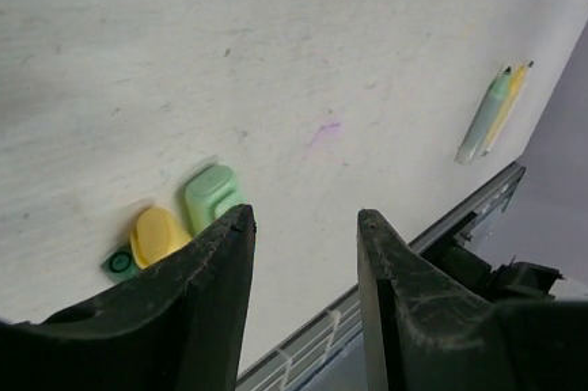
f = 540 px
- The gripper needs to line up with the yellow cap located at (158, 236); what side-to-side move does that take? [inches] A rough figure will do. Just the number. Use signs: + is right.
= -2
